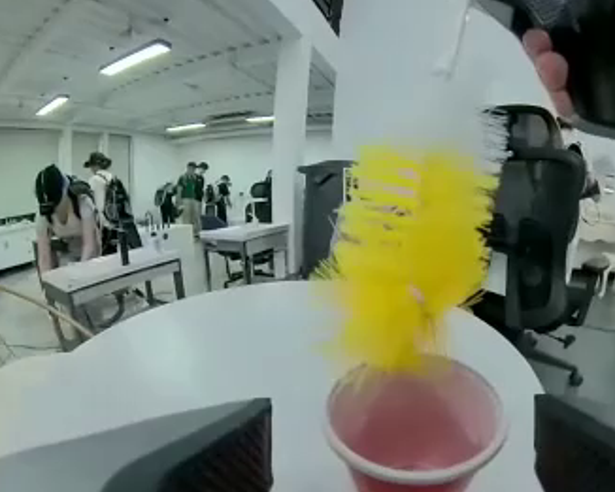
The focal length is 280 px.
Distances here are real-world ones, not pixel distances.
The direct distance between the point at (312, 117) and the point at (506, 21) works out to 243.5 inches.
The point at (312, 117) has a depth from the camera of 227.0 inches.
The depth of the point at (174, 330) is 15.6 inches.
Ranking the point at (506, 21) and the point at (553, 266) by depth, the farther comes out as the point at (553, 266).
